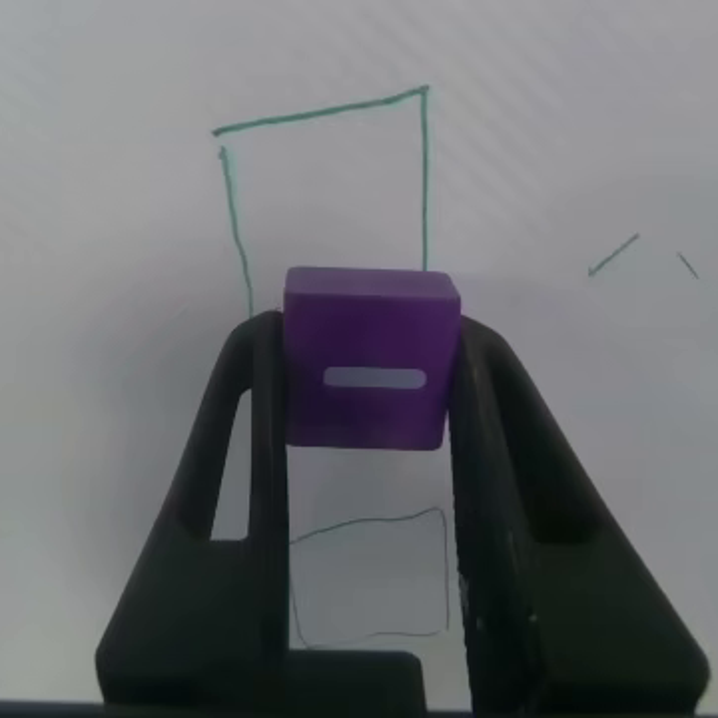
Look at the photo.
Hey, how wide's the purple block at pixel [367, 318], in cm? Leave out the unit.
2.9

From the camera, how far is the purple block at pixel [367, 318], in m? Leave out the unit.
0.109

